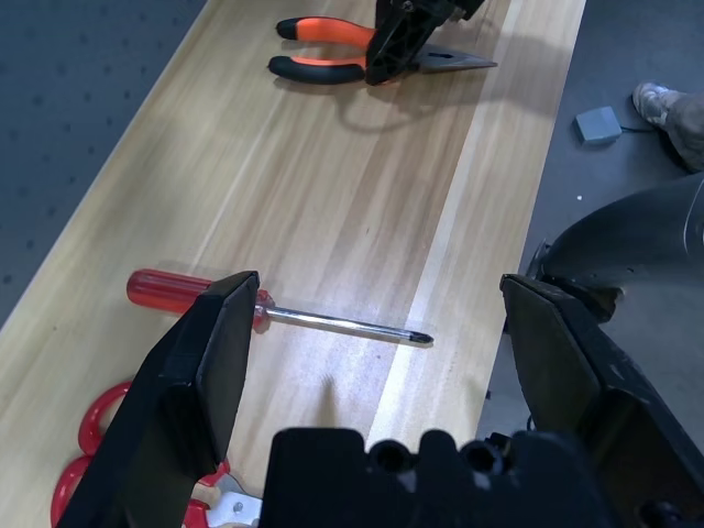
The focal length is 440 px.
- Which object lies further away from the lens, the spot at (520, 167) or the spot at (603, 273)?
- The spot at (603, 273) sits farther back.
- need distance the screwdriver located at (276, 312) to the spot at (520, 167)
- ~18.1 centimetres
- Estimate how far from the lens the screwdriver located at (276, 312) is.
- It's roughly 25.7 centimetres from the lens.
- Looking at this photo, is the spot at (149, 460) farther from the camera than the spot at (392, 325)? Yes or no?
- no
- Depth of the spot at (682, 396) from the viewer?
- Around 76.5 centimetres.
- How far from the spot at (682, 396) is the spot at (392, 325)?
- Roughly 79.9 centimetres in a straight line.
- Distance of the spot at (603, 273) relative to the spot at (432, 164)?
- About 23.6 centimetres, straight-line.
